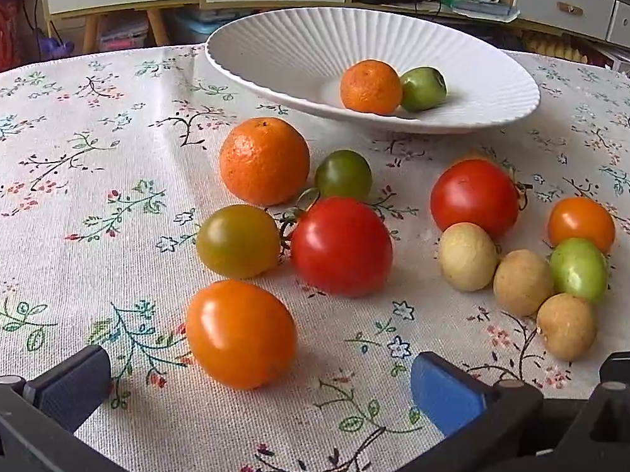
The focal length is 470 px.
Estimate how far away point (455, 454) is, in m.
0.065
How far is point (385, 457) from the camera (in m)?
0.126
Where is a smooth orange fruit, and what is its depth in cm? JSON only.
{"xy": [262, 156], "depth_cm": 19.6}
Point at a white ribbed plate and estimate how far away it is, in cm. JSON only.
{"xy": [294, 54], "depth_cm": 30.9}
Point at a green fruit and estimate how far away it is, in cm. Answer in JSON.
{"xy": [424, 88], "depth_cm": 26.0}
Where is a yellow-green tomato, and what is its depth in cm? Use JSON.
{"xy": [238, 244], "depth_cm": 16.9}
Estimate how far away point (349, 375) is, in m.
0.149
